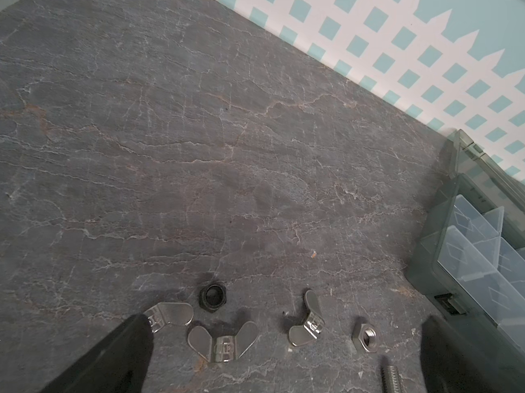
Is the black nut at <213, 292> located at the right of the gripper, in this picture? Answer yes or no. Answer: no
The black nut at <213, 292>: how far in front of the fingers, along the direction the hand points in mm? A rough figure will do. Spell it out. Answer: one hundred seven millimetres
